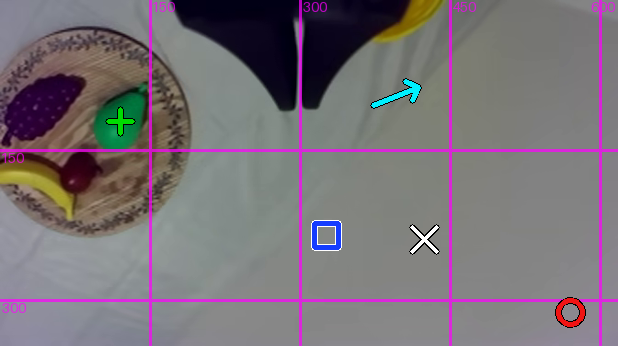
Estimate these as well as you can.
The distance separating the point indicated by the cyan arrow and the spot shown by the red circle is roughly forty-eight centimetres.
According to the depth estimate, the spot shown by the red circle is thirty-four centimetres from the camera.
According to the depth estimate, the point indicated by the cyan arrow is sixty-six centimetres from the camera.
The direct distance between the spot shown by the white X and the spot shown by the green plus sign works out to forty-six centimetres.
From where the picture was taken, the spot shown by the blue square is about sixty-three centimetres away.
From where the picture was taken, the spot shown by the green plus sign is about forty-one centimetres away.
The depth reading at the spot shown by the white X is fifty-two centimetres.
